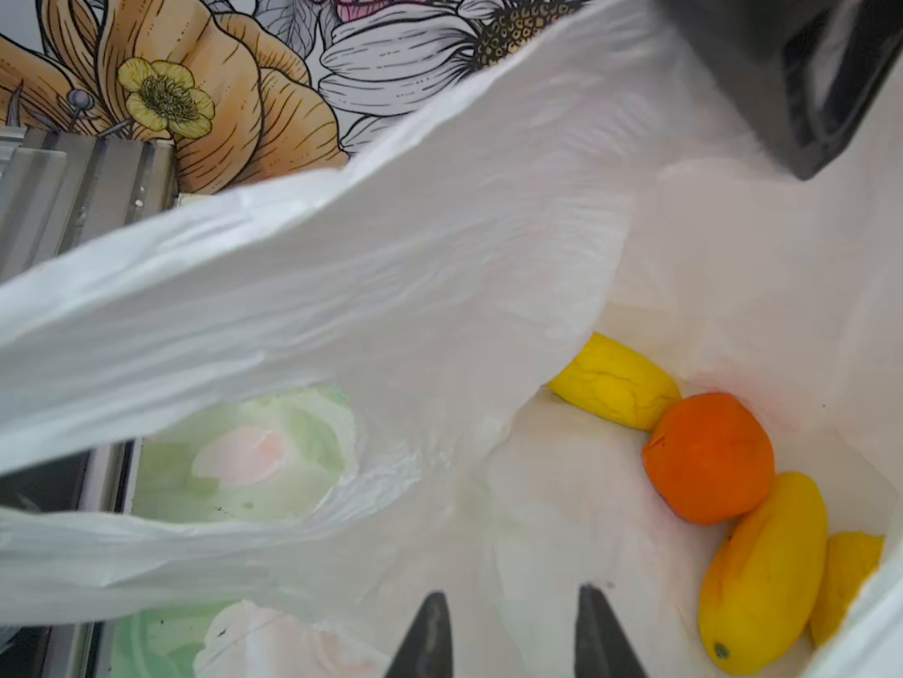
Check whether the orange fruit at (x=709, y=456) sits less than 130 millimetres away from the jaw tips.
No

